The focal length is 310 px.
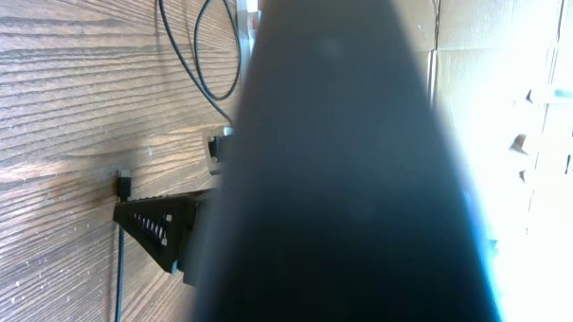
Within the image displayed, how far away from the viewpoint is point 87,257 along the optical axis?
0.906ft

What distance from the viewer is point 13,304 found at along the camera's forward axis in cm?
21.8

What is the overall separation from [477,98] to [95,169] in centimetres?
101.0

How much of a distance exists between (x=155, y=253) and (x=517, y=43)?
1059 millimetres

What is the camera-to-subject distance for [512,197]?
96.5 centimetres

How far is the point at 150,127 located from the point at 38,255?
16.7cm

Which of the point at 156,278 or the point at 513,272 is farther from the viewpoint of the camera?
the point at 513,272

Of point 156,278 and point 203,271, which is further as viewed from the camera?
point 156,278

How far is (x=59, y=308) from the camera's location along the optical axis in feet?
0.821

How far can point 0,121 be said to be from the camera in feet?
0.683

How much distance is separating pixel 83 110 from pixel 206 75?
0.234 metres

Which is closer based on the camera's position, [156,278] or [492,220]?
[156,278]

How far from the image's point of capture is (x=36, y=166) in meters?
0.231

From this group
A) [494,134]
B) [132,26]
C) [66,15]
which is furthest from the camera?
[494,134]

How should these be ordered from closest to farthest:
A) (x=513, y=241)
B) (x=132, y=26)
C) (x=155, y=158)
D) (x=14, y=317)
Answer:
(x=14, y=317) → (x=132, y=26) → (x=155, y=158) → (x=513, y=241)

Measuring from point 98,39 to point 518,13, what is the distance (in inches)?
40.91

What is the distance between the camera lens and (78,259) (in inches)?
10.50

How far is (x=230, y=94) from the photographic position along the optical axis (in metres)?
0.566

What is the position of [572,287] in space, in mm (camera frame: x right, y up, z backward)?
(931, -412, -983)

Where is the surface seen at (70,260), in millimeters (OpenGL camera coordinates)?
(-184, -85, -260)

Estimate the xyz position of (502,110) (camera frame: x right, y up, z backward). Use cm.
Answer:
(65.0, 15.2, -91.4)

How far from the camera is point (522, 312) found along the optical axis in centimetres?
103.6

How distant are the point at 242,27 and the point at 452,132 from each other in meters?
0.737
